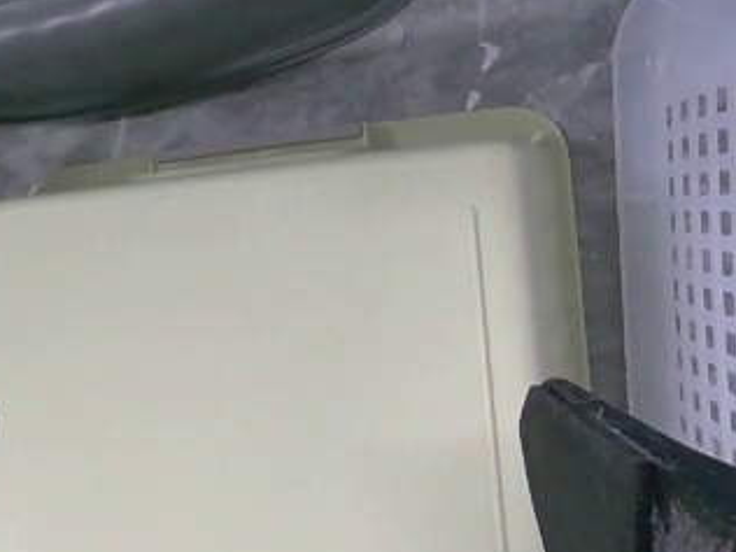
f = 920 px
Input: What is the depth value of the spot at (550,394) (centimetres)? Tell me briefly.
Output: Along the camera's viewing axis, the spot at (550,394) is 14.1 cm out.
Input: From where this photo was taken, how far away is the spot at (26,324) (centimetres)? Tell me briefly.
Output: Looking through the camera, the spot at (26,324) is about 26.8 cm away.
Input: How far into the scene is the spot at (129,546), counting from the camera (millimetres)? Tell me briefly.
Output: In this image, the depth of the spot at (129,546) is roughly 267 mm.
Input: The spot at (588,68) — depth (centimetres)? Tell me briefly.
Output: The spot at (588,68) lies at roughly 30.3 cm from the camera.
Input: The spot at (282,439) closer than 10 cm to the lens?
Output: No
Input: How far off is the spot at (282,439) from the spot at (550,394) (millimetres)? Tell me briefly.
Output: Going straight from the spot at (550,394) to the spot at (282,439) covers 125 mm.
